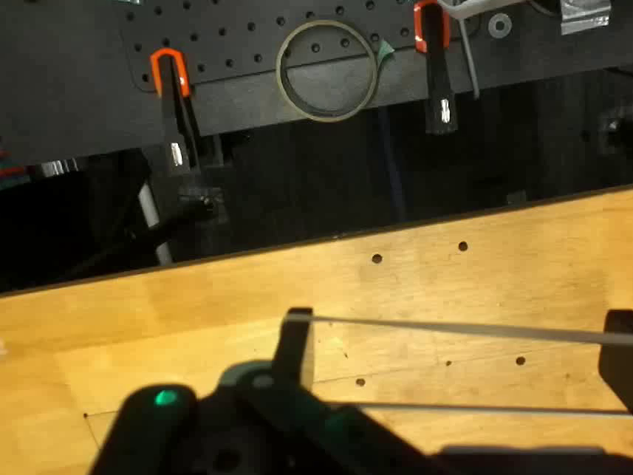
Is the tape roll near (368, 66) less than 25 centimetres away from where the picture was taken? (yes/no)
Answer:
no
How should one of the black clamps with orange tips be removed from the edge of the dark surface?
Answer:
Its handles should be squeezed together to open the jaws before it is lifted away gently.
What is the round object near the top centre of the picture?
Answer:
It is a thin, hollow ring that resembles a nearly finished roll of tape.
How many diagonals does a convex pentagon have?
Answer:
A convex pentagon has five diagonals.
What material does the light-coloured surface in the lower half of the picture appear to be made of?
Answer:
The surface appears to be made of wood.
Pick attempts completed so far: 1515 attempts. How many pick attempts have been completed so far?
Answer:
1515 attempts
